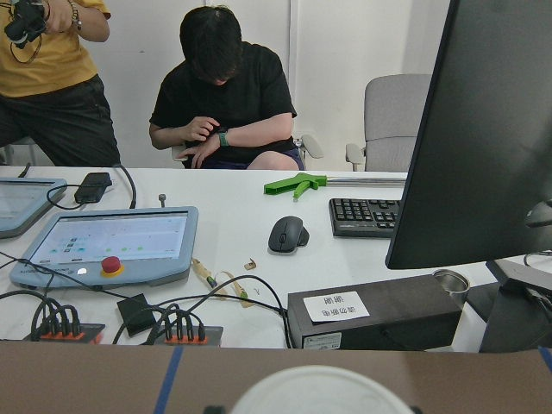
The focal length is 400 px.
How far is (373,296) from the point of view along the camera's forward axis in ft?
1.864

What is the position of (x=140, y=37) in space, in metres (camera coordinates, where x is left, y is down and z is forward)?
(0.711, -0.875, 2.072)

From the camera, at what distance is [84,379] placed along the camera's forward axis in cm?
40.6

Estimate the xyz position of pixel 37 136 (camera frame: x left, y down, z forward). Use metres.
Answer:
(0.834, -0.241, 1.387)

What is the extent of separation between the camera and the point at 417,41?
207.0 centimetres

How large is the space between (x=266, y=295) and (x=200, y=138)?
0.853 m

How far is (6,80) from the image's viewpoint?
4.303 feet

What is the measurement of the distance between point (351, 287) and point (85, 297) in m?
0.429

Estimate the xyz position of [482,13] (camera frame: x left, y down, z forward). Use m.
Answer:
(-0.181, -0.170, 0.351)

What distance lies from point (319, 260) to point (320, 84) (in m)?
1.638

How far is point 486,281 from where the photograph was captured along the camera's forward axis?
69.7 cm

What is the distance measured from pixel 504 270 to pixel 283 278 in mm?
352

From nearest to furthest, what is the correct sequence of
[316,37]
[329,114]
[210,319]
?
[210,319]
[316,37]
[329,114]

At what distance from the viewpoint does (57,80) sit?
135.3 cm

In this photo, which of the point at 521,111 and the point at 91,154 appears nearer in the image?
the point at 521,111

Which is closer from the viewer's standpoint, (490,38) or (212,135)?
(490,38)

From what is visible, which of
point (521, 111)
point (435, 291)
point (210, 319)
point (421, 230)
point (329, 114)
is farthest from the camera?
point (329, 114)

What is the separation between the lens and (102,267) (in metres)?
0.672

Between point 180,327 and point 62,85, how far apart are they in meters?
1.176

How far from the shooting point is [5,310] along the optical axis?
0.631 m

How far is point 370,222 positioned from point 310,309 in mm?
339

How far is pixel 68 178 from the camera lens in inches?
40.23

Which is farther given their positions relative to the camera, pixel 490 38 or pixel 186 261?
pixel 186 261
